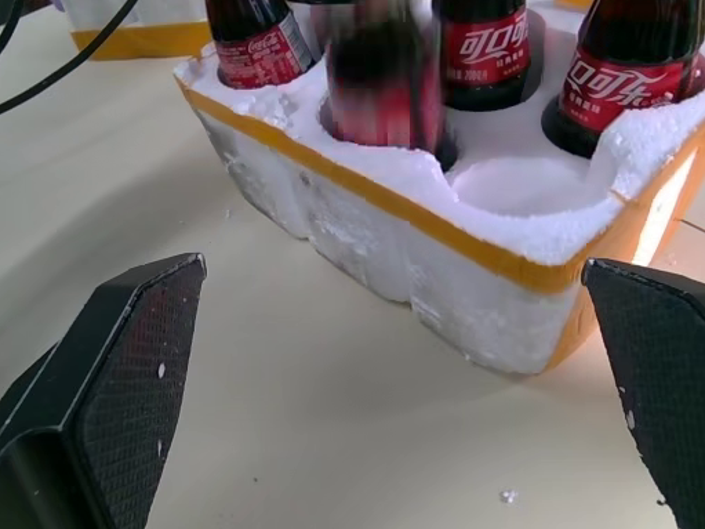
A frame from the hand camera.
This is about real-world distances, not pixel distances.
The Euclidean distance from the spot at pixel column 433, row 65 to the spot at pixel column 123, row 216 measures twenty-five centimetres.
Of the spot at pixel column 433, row 65 and the spot at pixel column 173, row 37, the shallower in depth is the spot at pixel column 433, row 65.
In the comparison between the spot at pixel column 123, row 216 and the spot at pixel column 498, row 100, the closer to the camera is the spot at pixel column 498, row 100.
The spot at pixel column 495, row 57 appears at a camera distance of twenty-eight centimetres.
Between the spot at pixel column 272, row 245 and the spot at pixel column 191, row 318, the nearer to the camera turns out to be the spot at pixel column 191, row 318.
The spot at pixel column 498, row 100 lies at a distance from the spot at pixel column 191, row 318 of about twenty-four centimetres.
